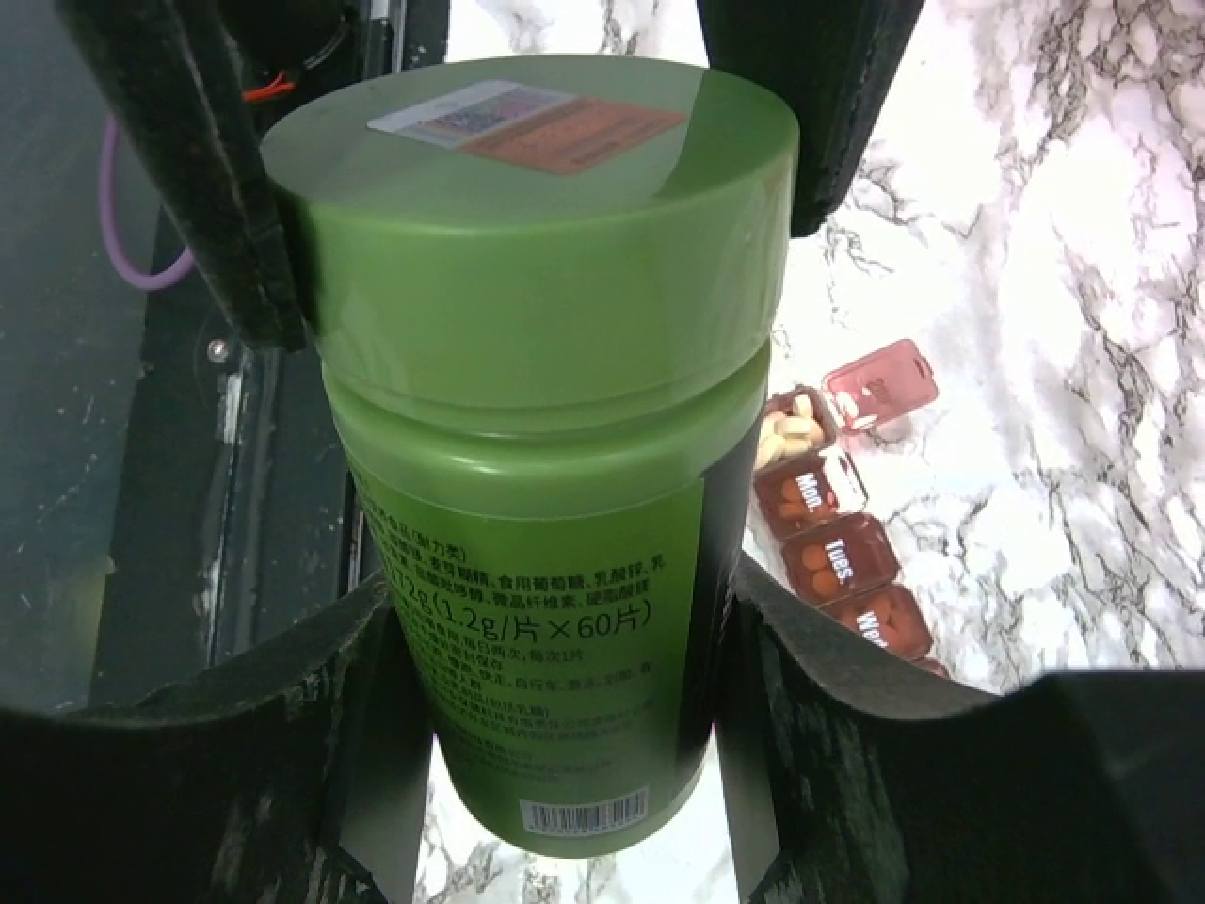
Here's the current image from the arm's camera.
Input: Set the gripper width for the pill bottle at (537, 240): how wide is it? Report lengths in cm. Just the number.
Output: 4.3
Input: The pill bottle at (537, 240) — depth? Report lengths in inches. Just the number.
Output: 2.0
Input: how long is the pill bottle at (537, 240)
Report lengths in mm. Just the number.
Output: 104
